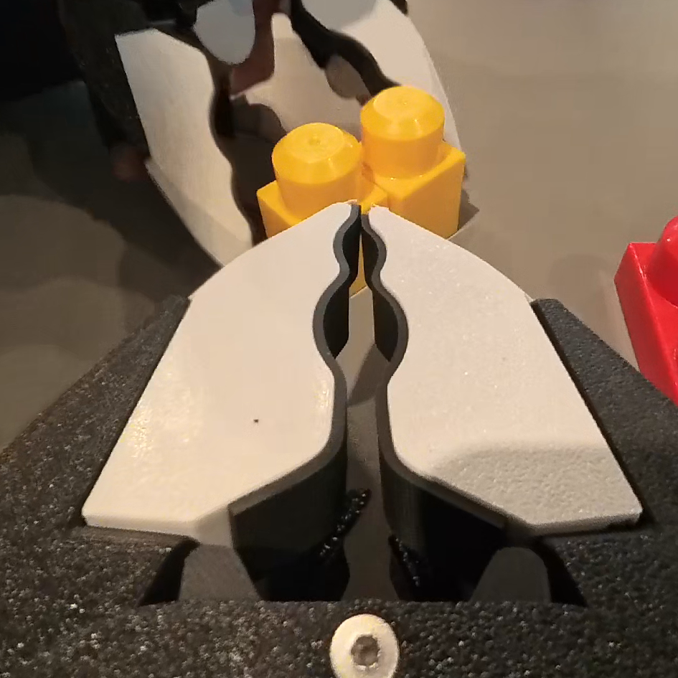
Of the spot at pixel 478,488 and the spot at pixel 385,11, the shallower in depth is the spot at pixel 478,488.
From where the picture was taken, the spot at pixel 508,199 is about 226 mm away.
The real-world distance between the spot at pixel 433,87 and the spot at pixel 236,455 is approximately 174 mm.
Relative to the camera, the spot at pixel 433,87 sits at a depth of 202 mm.
Seen from the camera, the spot at pixel 279,435 lies at a depth of 75 mm.
The distance separating the spot at pixel 274,212 and the spot at pixel 508,199 is roughly 102 mm.
The camera sees the spot at pixel 236,455 at a depth of 73 mm.
